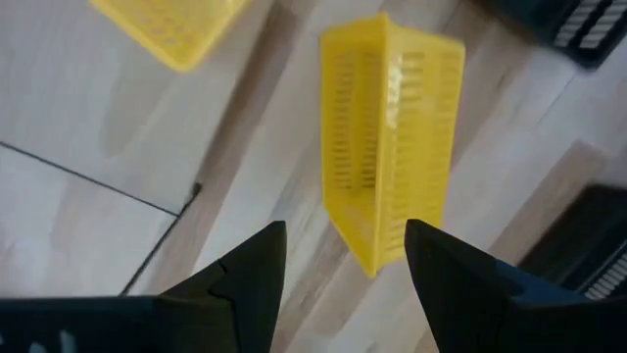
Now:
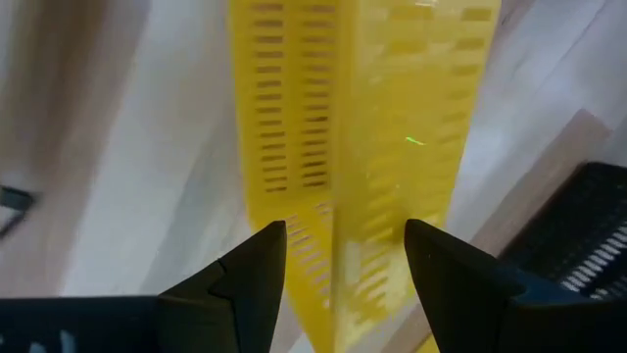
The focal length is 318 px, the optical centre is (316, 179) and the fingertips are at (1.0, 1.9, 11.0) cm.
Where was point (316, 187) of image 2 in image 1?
[370, 188]
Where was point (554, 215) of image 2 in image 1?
[567, 226]
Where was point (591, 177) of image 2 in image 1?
[596, 197]
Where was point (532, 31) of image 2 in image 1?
[526, 86]
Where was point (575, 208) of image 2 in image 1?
[584, 221]
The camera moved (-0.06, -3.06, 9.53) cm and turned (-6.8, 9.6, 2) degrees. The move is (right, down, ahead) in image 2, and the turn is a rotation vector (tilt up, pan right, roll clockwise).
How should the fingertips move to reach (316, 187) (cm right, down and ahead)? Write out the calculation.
Match in image 1: (370, 188)
Lens distortion: small
Corrected for the turn = (370, 188) rotated by (6.8, -9.6, -2) degrees = (316, 149)
Disparity in y = 149 - 187 = -38 px
Pixels from centre = 149 - 179 = -30 px
Depth = (focal length × move down - pixels from centre × move ahead) / disparity = (318 × (-3.06) - (-30) × 9.53) / (-38) = (-973.08 - (-285.9)) / (-38) = -687.18 / (-38) = 18.1 cm
Right of the camera = (x - centre x) × depth / focal length = (316 - 316) × 18.1 / 318 = 0.0 cm
Down from the camera = (y - centre y) × depth / focal length = (187 - 179) × 18.1 / 318 = 0.5 cm
Offset = (right, down, depth) - fingertips = (0.0, 0.5, 18.1) - (1.0, 1.9, 11.0) = (-1.0, -1.4, 7.1) cm
Between the fingers? no
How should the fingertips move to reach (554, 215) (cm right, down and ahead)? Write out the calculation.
Match in image 1: (567, 226)
Lens distortion: small
Corrected for the turn = (567, 226) rotated by (6.8, -9.6, -2) degrees = (489, 178)
Disparity in x = 489 - 554 = -65 px
Pixels from centre = 489 - 316 = 173 px
Depth = (focal length × move right - pixels from centre × move ahead) / disparity = (318 × (-0.06) - 173 × 9.53) / (-65) = (-19.08 - 1648.69) / (-65) = -1667.77 / (-65) = 25.7 cm
Right of the camera ≈ 19.5 cm
Down from the camera ≈ 2.9 cm
Offset = (right, down, depth) - fingertips = (19.5, 2.9, 25.7) - (1.0, 1.9, 11.0) = (18.5, 1.0, 14.7) cm
Between the fingers? no
